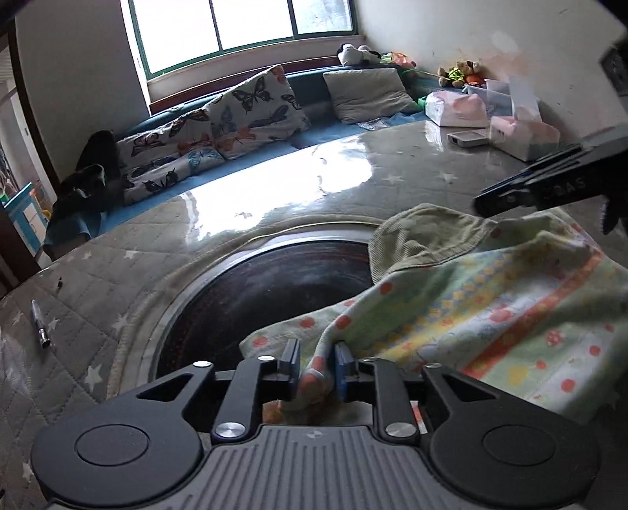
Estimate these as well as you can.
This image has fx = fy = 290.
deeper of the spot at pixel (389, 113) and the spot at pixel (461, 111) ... the spot at pixel (389, 113)
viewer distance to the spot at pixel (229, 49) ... 191 cm
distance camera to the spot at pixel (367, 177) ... 35 cm
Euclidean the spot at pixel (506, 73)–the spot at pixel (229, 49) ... 220 cm
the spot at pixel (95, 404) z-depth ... 17 cm
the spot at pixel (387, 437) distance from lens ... 6 cm
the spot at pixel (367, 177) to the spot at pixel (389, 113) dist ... 166 cm
